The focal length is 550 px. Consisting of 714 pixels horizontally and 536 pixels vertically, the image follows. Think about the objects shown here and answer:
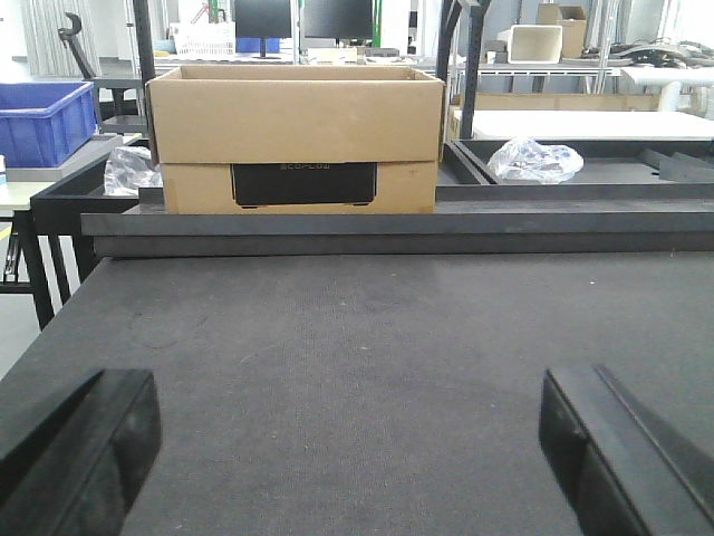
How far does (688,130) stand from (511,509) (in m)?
2.13

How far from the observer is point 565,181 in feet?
5.36

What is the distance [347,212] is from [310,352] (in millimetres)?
322

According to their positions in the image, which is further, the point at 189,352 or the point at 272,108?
the point at 272,108

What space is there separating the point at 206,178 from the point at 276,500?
547 millimetres

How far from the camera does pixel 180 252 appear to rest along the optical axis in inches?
35.96

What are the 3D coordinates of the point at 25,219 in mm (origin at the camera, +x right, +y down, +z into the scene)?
(-734, -59, 1280)

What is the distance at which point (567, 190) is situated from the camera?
122.8cm

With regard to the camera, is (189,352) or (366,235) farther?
(366,235)

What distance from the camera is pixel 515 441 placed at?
1.801ft

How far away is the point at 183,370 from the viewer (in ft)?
2.11

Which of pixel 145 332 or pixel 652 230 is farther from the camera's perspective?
pixel 652 230

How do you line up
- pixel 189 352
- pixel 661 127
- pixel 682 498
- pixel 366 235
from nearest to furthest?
pixel 682 498, pixel 189 352, pixel 366 235, pixel 661 127

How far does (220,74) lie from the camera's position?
1000mm

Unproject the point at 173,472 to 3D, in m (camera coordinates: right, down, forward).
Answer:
(-0.155, 0.207, 0.506)

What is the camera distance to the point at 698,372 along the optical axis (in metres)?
0.66

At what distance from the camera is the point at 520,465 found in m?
0.52

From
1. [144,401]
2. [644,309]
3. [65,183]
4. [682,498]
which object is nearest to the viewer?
[682,498]

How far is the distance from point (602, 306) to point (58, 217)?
3.680 feet

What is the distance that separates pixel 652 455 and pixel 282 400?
0.55 metres

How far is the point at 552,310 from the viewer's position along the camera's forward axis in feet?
2.57

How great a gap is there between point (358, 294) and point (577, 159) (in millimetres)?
1128

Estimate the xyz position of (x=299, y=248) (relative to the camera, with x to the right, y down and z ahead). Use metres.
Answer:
(-0.076, 0.006, 0.927)
